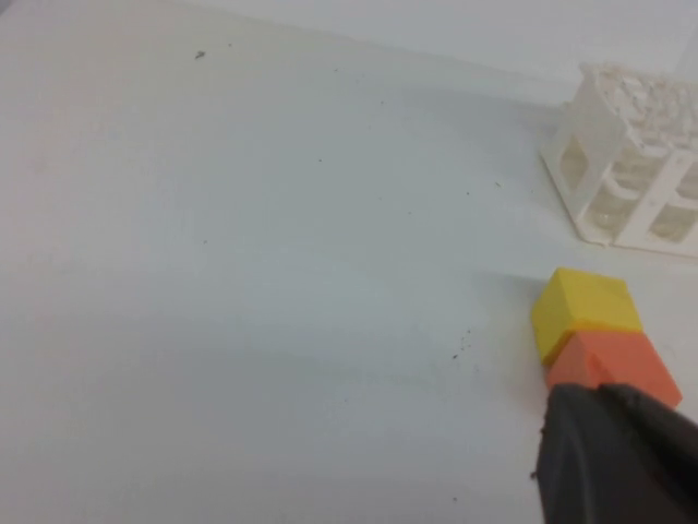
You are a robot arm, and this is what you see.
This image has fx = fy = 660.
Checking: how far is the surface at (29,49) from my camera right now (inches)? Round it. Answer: Approximately 20 inches
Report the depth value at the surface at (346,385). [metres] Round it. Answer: Approximately 0.29 metres
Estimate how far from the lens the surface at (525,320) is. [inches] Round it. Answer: Approximately 14 inches
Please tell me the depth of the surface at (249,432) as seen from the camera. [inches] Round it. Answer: Approximately 10 inches
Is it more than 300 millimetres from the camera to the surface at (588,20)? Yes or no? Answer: Yes
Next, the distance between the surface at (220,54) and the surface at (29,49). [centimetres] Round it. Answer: Approximately 15 centimetres
